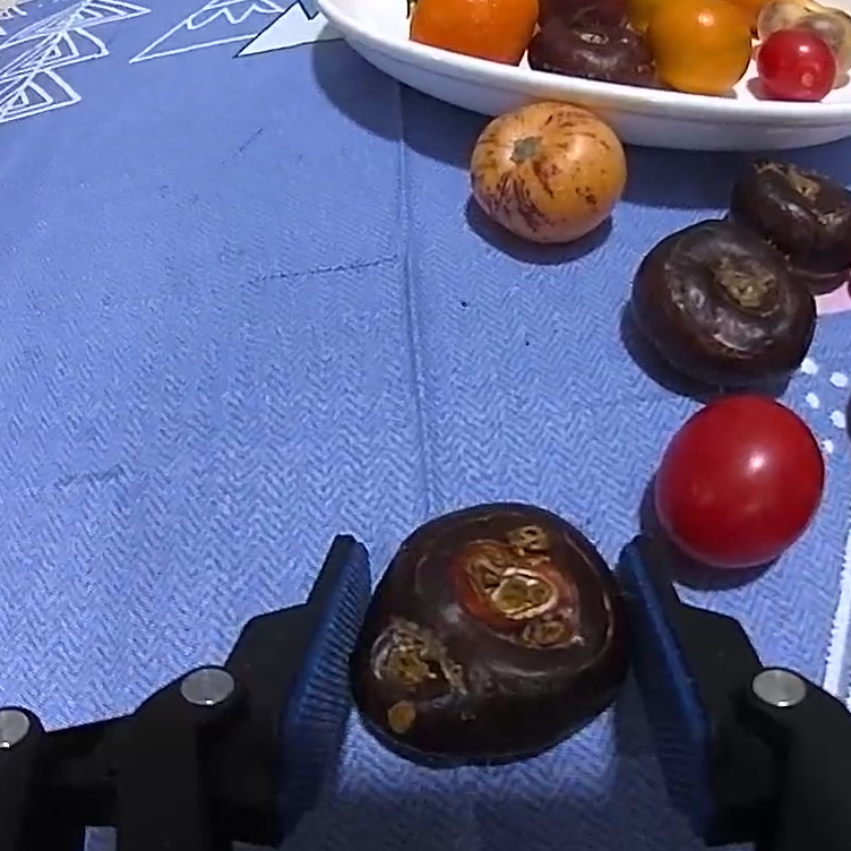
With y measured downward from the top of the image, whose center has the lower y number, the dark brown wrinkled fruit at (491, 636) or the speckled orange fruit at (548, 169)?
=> The speckled orange fruit.
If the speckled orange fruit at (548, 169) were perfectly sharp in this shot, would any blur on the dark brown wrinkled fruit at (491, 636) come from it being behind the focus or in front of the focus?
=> In front of the focus.
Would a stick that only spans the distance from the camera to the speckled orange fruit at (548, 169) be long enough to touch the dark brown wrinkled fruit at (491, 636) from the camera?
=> Yes.
